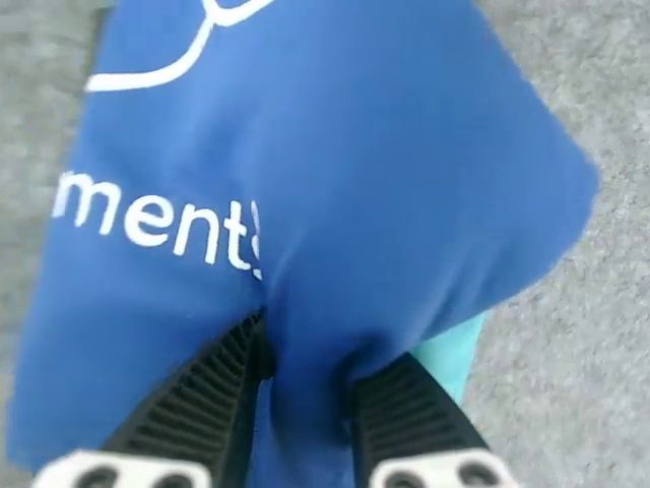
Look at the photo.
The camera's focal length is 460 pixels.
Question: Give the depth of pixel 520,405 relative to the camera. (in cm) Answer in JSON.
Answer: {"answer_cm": 24.7}

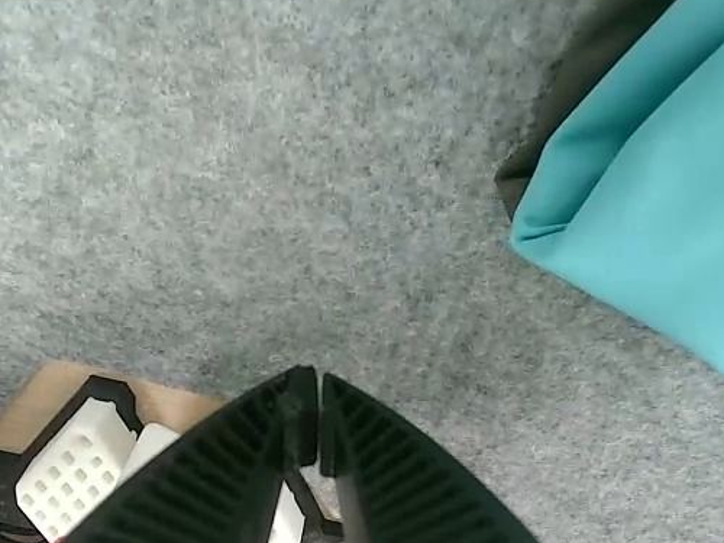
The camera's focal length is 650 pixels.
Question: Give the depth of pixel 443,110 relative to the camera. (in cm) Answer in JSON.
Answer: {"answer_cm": 17.8}

